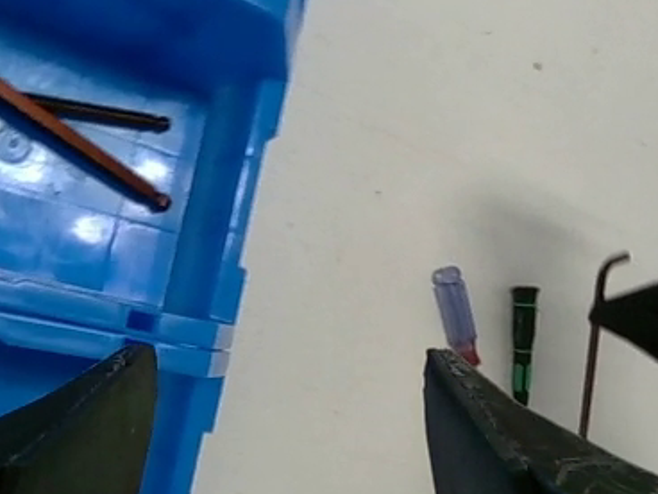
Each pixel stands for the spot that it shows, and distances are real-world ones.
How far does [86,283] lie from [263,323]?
10.7cm

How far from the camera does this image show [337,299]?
44.5 cm

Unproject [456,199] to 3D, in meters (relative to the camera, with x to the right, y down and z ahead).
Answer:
(0.090, -0.033, 0.503)

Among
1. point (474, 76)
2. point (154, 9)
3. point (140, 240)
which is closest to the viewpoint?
point (154, 9)

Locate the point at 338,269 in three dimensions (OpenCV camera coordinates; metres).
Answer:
(0.006, 0.015, 0.446)

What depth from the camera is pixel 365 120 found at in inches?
18.12

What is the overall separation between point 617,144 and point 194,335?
46.3 cm

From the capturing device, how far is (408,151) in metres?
0.479

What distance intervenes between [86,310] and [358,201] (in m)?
0.235

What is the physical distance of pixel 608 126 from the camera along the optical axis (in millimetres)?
600

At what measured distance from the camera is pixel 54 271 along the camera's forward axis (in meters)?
0.348

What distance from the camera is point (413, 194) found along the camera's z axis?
48.1cm

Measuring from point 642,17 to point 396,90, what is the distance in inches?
11.57

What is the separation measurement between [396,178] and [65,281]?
0.224 metres

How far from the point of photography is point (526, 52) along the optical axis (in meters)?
0.544

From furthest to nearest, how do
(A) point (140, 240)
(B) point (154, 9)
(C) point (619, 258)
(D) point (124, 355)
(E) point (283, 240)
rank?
(C) point (619, 258) > (E) point (283, 240) > (A) point (140, 240) > (B) point (154, 9) > (D) point (124, 355)

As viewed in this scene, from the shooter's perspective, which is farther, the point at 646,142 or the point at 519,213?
the point at 646,142

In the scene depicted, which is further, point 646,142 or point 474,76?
point 646,142

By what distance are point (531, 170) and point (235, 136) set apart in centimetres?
27.3

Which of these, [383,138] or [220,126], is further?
[383,138]

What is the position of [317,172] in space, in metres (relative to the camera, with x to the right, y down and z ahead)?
(-0.007, -0.046, 0.439)

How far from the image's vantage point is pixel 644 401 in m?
0.626

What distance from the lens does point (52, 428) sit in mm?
94
